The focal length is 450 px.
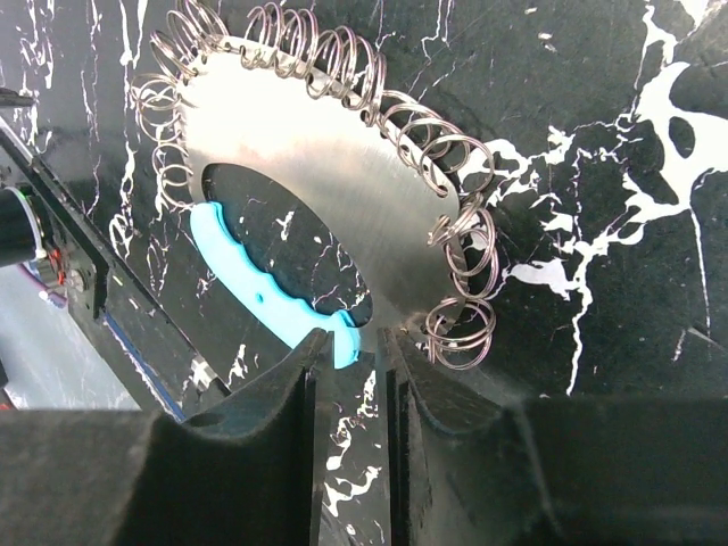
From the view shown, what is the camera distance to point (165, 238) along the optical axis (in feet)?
0.889

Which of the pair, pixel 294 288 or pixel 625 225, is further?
pixel 294 288

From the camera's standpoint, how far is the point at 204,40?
19.8 cm

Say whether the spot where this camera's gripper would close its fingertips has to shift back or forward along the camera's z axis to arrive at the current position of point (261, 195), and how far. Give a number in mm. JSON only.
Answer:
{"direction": "forward", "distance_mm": 56}

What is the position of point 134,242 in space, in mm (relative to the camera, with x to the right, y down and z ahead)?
(-154, -23, 297)

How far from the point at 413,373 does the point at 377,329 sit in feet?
0.279

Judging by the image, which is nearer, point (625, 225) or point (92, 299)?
point (625, 225)

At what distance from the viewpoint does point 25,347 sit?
0.582 meters

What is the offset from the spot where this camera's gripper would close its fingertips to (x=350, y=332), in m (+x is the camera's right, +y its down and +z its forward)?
(0.002, 0.007, 0.042)

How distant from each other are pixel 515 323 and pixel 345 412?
102 millimetres

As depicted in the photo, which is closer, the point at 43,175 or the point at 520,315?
the point at 520,315

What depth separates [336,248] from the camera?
187 millimetres

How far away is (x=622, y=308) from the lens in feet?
0.415

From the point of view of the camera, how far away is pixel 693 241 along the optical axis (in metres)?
0.112

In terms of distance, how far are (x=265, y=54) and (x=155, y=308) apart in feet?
0.686

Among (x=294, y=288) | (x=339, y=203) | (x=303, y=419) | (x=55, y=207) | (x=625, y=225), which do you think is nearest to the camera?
(x=303, y=419)

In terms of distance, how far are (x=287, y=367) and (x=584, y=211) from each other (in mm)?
91

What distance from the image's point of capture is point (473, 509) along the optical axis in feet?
0.186

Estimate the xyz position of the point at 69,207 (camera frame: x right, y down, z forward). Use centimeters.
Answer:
(-23.2, -5.5, 34.8)

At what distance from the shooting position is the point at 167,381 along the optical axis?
0.338m

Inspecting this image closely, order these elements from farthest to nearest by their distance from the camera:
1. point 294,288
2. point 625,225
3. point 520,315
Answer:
1. point 294,288
2. point 520,315
3. point 625,225

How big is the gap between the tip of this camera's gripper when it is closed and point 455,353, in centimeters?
4.6

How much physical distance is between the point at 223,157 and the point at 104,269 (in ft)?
0.644

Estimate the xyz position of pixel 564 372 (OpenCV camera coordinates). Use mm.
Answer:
(64, 31, 143)

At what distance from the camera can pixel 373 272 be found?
0.585 ft

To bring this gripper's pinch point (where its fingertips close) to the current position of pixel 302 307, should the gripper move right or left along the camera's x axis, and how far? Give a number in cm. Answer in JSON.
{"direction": "left", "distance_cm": 2.1}

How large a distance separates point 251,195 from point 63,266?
272 mm
